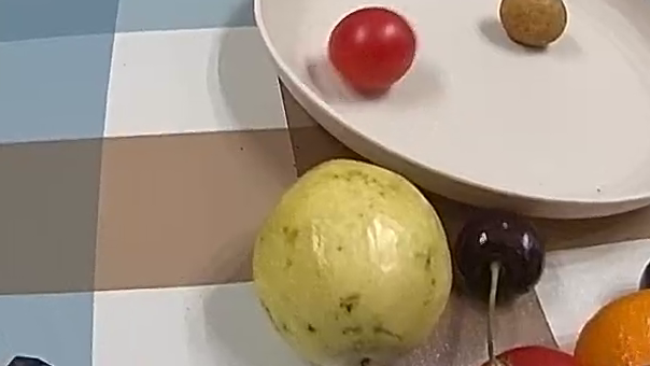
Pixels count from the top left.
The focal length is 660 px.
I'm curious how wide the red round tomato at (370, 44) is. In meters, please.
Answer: Roughly 0.030 m
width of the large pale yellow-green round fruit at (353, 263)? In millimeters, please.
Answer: Roughly 46 mm
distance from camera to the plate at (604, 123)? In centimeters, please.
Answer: Roughly 25.6 cm
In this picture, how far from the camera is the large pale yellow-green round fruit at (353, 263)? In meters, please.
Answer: Roughly 0.143 m
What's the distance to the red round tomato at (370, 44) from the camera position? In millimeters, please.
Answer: Roughly 227 mm
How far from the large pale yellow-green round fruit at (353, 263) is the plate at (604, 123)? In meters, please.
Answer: Roughly 0.160 m
